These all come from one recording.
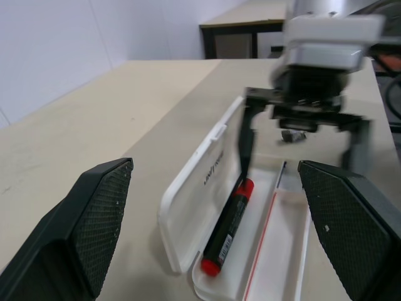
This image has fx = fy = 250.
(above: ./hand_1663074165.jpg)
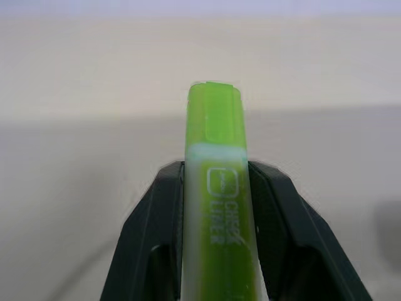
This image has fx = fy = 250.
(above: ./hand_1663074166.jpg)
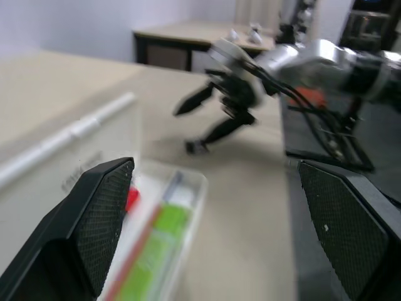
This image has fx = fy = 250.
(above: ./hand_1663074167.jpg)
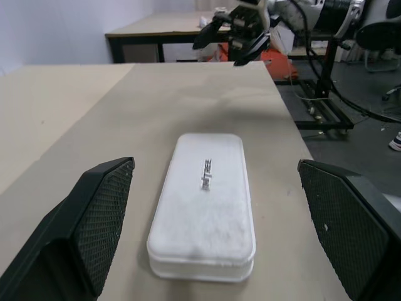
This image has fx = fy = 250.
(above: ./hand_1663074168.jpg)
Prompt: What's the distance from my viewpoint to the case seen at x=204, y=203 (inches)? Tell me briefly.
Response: 8.8 inches.

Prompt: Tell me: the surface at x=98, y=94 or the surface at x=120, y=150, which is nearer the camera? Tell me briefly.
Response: It looks like the surface at x=120, y=150 is nearer.

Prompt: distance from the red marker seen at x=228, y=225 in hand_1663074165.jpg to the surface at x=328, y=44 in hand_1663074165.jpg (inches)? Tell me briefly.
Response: Approximately 6.8 inches.

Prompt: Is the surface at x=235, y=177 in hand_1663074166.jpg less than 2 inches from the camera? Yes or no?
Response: No.

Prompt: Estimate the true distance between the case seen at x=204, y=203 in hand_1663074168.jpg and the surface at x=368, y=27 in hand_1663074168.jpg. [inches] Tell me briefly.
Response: That's roughly 13.2 inches.

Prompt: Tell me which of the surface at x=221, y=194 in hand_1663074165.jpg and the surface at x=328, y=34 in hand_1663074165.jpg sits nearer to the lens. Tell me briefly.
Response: Closer: the surface at x=328, y=34 in hand_1663074165.jpg

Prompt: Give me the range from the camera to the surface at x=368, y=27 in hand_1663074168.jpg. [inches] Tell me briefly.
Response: I'd say 13.2 inches.

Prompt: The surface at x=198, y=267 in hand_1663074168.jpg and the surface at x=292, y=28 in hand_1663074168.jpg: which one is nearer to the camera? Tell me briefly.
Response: The surface at x=198, y=267 in hand_1663074168.jpg is in front.

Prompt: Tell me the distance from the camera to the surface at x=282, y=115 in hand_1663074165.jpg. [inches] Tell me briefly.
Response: 8.0 inches from the camera.

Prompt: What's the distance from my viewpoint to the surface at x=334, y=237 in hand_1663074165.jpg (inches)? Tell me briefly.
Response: I'd say 3.0 inches.

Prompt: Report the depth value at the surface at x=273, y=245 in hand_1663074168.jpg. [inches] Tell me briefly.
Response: About 8.4 inches.

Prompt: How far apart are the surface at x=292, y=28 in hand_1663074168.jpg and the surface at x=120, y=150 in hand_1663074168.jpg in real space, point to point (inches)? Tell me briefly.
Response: The distance is about 12.6 inches.

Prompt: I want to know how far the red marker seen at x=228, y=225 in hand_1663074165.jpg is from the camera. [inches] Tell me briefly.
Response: Its depth is about 9.4 inches.

